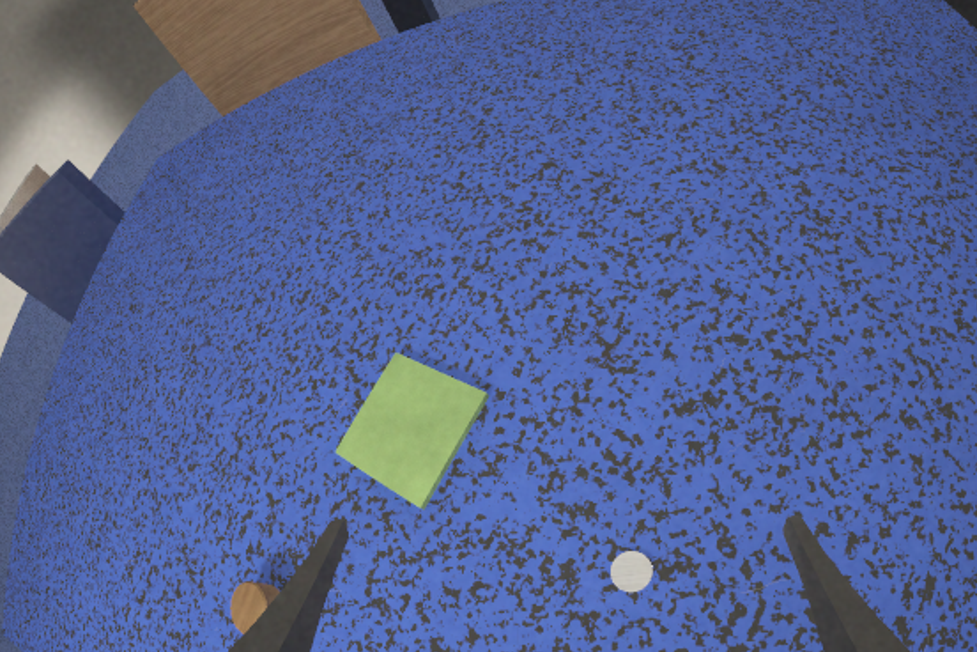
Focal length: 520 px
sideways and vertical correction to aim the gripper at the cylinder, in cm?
Left: 20.4 cm / down: 17.5 cm.
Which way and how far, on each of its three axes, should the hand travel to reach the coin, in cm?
Right: 3.7 cm / down: 12.4 cm / forward: 9.2 cm.
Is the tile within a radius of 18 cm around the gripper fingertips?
No.
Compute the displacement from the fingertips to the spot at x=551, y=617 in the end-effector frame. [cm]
Left: 0.5 cm / down: 14.8 cm / forward: 7.9 cm.
